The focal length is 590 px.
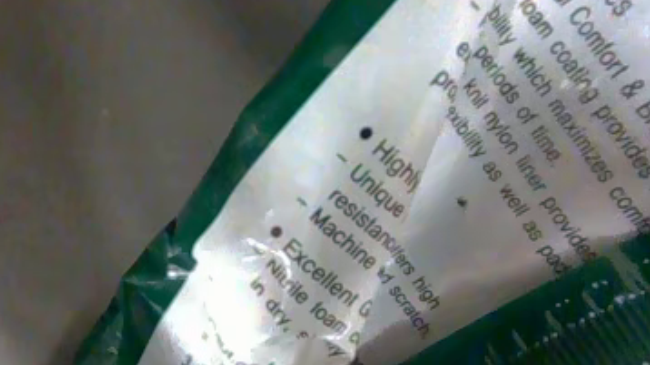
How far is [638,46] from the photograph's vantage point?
3.16 inches

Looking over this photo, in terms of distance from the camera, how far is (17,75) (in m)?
0.075

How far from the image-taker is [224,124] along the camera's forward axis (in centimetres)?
8.0

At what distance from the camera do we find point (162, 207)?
8.1cm

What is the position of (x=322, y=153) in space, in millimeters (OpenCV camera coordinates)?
(-1, -4, 79)

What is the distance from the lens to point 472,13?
0.256 feet

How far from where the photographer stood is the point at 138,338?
3.30 inches

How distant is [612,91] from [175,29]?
57 millimetres

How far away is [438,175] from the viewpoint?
8.3cm

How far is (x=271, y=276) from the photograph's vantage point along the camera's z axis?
8.2 cm

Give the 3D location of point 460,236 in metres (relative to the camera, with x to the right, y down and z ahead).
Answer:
(0.019, 0.008, 0.084)

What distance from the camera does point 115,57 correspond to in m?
0.076

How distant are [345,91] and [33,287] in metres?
0.053

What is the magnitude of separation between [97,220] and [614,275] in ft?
0.238

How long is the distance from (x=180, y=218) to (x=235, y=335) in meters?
0.018

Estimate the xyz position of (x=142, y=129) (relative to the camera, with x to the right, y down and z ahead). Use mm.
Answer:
(-25, -7, 78)
